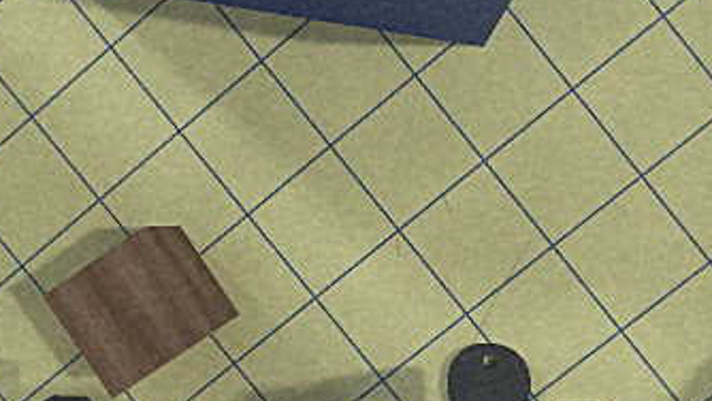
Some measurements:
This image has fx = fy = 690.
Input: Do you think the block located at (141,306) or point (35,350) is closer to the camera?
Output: the block located at (141,306)
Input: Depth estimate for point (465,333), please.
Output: 197 mm
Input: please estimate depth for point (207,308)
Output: 176 mm
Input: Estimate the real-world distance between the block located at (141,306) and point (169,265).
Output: 12 mm
